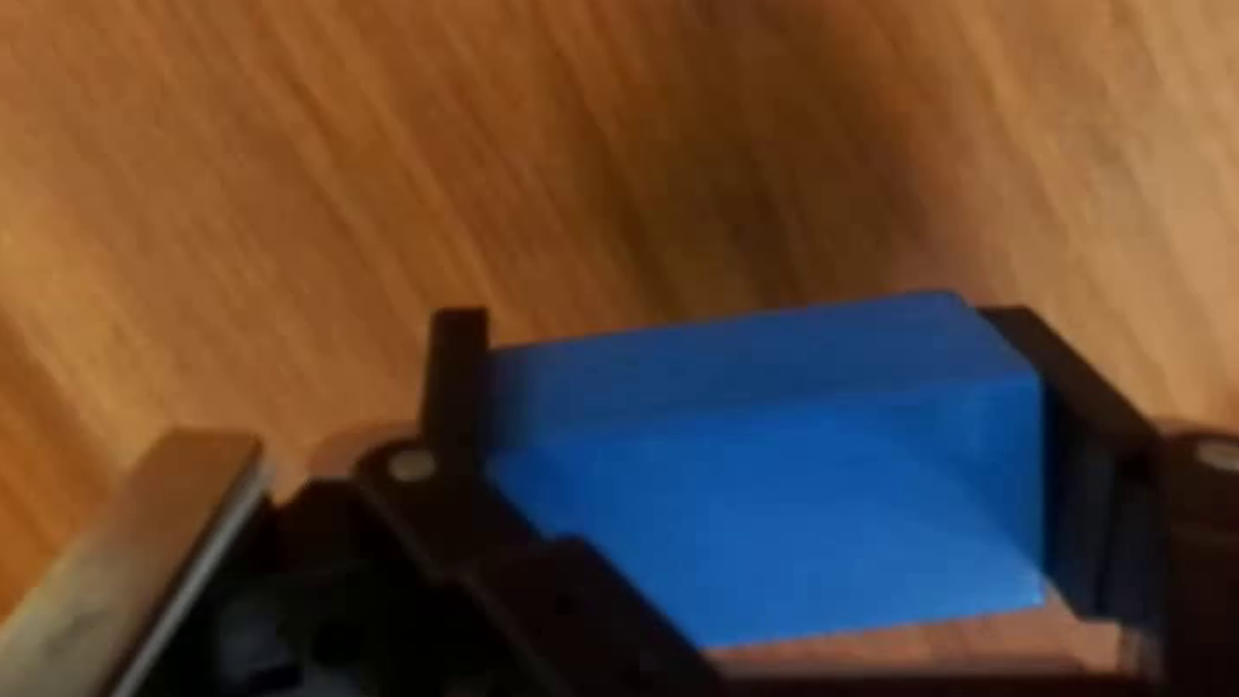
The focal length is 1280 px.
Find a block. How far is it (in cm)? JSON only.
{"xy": [792, 509], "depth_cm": 14.0}
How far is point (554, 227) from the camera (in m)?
0.185
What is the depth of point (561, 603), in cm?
9.3
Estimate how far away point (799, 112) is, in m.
0.177
